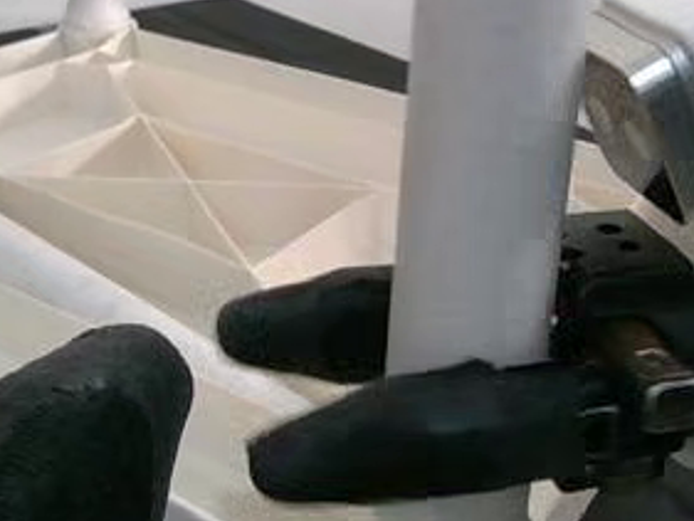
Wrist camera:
Relative to the camera, the spot at pixel <329, 351> sits at a depth of 0.251 meters.
Along the camera's viewing axis, the white tubular leg located at <490, 139> is 0.188 meters out.
The depth of the spot at pixel <616, 297> is 0.220 meters.
Between the spot at pixel <28, 122> and the spot at pixel <329, 287>, the greater distance from the camera belongs to the spot at pixel <28, 122>.
Out of the spot at pixel <82, 309> and the spot at pixel <514, 309>, the one further from the camera is the spot at pixel <82, 309>.
The range from the camera to the spot at pixel <448, 517> is 0.231 meters.
A straight line from the white tubular leg located at <490, 139> to the spot at pixel <28, 122> would be 0.484 meters long.
